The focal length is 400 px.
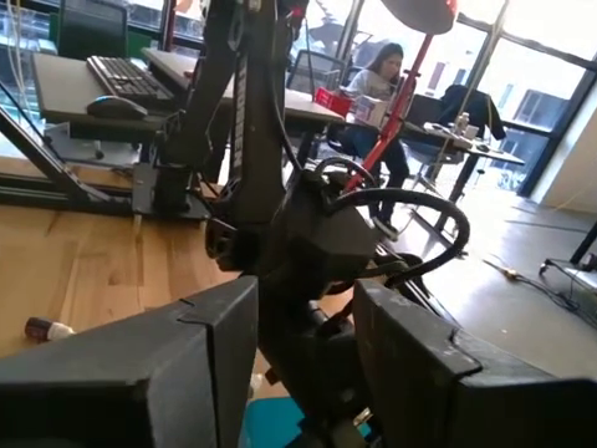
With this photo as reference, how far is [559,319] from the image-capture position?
2721 millimetres

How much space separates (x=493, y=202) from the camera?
4772mm

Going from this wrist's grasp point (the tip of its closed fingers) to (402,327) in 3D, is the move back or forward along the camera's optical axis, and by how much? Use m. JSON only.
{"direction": "back", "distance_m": 0.034}

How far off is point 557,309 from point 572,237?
1.943 meters

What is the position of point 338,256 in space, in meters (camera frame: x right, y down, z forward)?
(0.024, 0.020, 0.247)

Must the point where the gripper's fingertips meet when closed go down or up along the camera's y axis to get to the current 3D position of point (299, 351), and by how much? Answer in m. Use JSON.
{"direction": "down", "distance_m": 0.067}

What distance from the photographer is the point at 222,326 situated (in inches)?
2.84

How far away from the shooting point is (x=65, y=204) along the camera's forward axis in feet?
1.966

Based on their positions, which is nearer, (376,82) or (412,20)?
(412,20)

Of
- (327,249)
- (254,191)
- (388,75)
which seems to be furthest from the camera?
(388,75)

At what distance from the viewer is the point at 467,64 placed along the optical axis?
13.175ft

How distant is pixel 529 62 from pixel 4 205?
509.9 centimetres

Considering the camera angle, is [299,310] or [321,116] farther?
[321,116]

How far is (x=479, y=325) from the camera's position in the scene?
236.8 centimetres

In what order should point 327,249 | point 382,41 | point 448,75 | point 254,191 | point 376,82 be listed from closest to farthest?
point 327,249 < point 254,191 < point 376,82 < point 382,41 < point 448,75

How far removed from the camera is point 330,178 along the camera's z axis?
10.94 inches

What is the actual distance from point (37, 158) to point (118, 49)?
7.790 ft

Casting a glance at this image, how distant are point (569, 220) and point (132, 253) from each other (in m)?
5.603

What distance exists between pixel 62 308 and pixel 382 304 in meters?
0.450

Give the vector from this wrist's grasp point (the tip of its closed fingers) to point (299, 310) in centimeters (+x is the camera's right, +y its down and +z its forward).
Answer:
(-0.4, 4.2, 17.5)

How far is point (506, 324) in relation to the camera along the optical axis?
247.7 centimetres

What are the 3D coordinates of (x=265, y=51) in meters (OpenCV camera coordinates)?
(-0.029, -0.151, 0.351)

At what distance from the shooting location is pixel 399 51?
10.633 ft

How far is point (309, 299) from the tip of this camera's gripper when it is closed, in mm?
166

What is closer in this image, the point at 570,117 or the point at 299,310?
the point at 299,310

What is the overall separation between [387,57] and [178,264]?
10.246 ft

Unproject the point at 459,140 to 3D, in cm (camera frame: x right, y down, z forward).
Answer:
(108.9, -57.0, 280.0)
